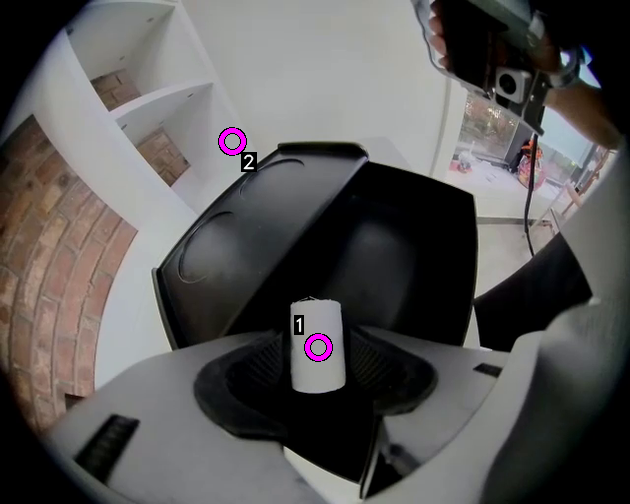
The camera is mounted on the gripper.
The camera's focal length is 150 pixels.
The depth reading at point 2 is 12.6 inches.
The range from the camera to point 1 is 2.4 inches.
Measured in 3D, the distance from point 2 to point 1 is 19.4 inches.
